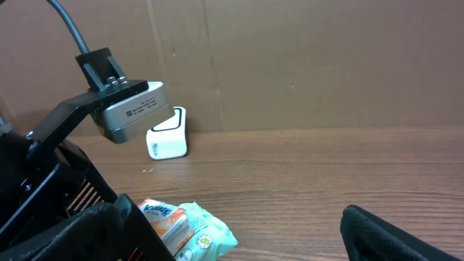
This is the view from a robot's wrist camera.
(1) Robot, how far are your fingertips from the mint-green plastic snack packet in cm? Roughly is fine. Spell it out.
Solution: eleven centimetres
